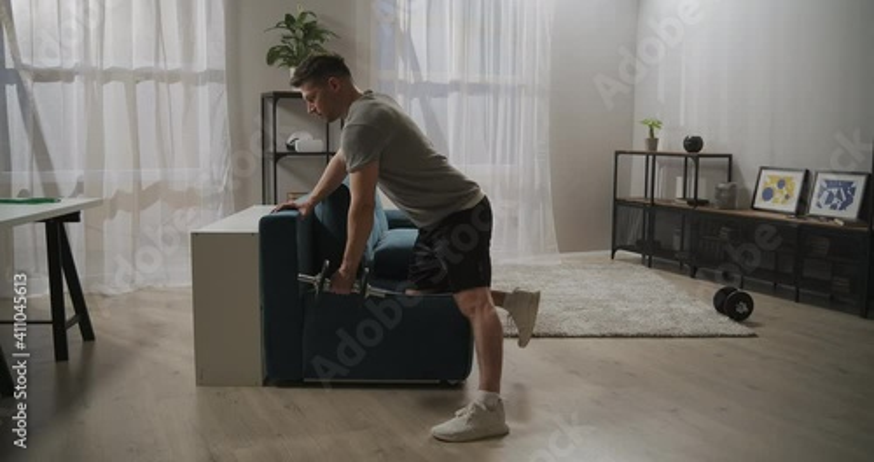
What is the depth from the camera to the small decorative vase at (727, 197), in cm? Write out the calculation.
Edge pixels: (726, 182), (726, 209)
True size across the line of sight ≈ 18.2 cm
Apparent size = 209 - 182 = 27 px
Focal length ≈ 780 px
Distance from the camera = focal length × true size / apparent size = 780 × 18.2 / 27 = 525.8 cm
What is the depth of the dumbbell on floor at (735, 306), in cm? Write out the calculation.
Edge pixels: (714, 293), (752, 312)
True size across the line of sight ≈ 22.2 cm
Apparent size = √((752 - 714)² + (312 - 293)²) = 42 px
Distance from the camera = focal length × true size / apparent size = 780 × 22.2 / 42 = 412.3 cm
